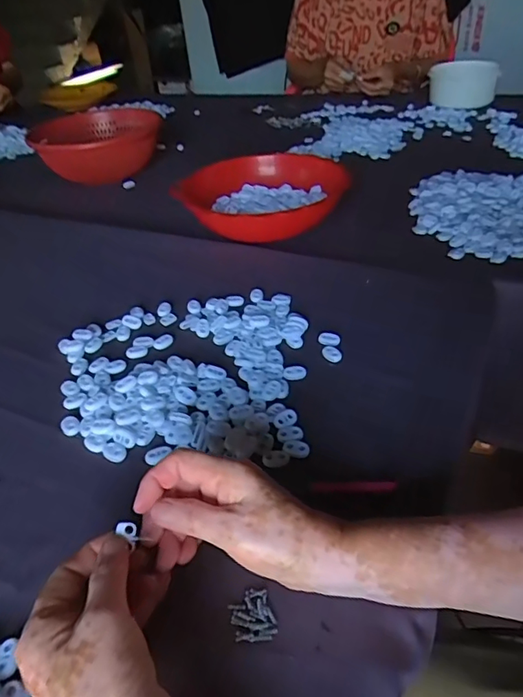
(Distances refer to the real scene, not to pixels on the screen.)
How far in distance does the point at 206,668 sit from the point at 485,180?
0.77 meters

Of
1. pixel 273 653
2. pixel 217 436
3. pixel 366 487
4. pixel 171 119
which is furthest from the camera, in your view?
pixel 171 119

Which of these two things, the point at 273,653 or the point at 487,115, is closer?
the point at 273,653

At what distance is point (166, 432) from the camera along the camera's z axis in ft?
1.47

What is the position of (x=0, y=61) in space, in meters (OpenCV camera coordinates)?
(-0.779, -0.856, 1.537)

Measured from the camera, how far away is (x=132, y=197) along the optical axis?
1021 millimetres

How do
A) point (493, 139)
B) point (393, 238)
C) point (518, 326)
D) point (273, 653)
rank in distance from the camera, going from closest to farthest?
point (273, 653)
point (518, 326)
point (393, 238)
point (493, 139)

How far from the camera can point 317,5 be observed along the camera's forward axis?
4.390 ft

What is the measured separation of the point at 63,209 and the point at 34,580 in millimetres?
755

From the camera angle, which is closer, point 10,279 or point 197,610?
point 197,610

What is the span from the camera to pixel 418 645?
0.31m

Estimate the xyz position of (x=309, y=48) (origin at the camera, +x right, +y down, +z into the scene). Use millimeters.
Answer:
(134, -846, 1454)

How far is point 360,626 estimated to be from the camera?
0.32 m

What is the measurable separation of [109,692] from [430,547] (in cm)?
18.6

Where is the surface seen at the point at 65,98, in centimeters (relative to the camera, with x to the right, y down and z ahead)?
(-60.1, -76.5, 157.6)

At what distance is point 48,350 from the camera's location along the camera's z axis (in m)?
0.56

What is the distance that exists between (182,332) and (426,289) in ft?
1.00

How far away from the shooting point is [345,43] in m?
1.38

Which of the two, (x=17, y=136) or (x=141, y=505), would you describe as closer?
(x=141, y=505)

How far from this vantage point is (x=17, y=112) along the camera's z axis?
167.7 cm

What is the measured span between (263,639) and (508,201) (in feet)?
2.26

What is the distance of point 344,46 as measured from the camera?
1.39m

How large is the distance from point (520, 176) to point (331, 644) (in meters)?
0.75
